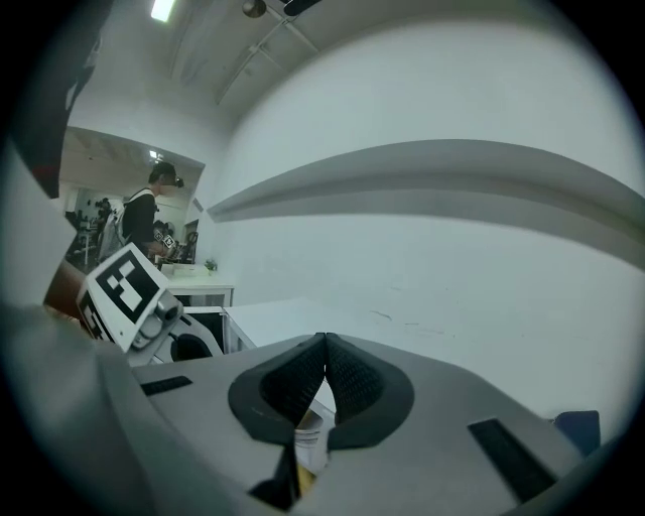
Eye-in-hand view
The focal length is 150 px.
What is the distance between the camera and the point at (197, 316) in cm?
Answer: 25.5 cm
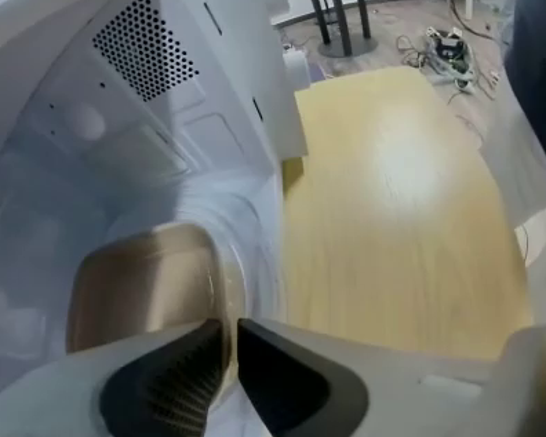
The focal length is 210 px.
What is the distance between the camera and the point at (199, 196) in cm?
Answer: 19.4 cm
